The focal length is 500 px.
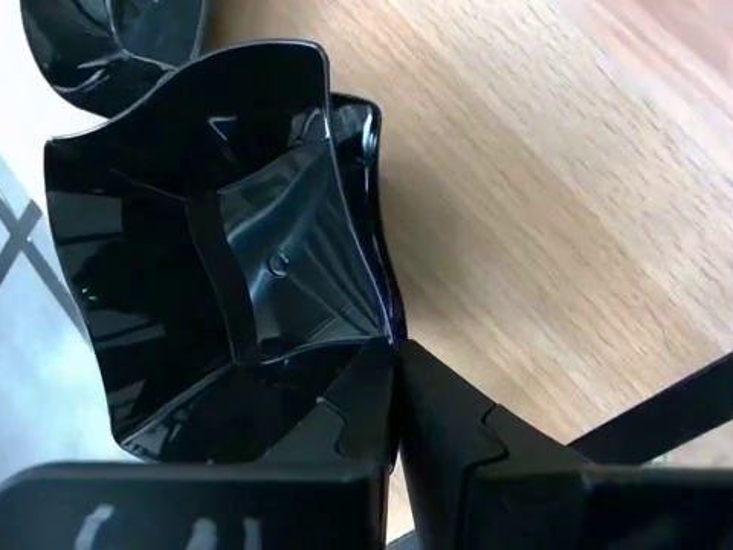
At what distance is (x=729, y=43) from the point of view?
233 millimetres

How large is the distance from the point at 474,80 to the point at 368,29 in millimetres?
36

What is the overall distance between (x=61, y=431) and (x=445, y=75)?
7.396 ft

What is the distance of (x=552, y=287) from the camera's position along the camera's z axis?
14.1 centimetres

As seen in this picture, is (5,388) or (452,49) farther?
(5,388)

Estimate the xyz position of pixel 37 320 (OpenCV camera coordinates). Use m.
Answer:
(-1.245, 0.171, 1.824)

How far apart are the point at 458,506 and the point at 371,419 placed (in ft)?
0.053

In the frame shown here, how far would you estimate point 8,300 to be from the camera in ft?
6.157

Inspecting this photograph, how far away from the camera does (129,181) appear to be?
132 mm

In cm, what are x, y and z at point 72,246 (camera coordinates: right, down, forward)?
(-7.6, -0.7, 12.6)

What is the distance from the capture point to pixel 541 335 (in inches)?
5.69

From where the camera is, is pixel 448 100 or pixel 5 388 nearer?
pixel 448 100

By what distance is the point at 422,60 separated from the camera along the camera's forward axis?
145mm

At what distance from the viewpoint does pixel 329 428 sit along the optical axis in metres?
0.066

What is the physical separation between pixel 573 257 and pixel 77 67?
176mm

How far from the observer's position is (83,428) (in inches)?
72.69

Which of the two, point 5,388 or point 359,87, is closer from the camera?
point 359,87
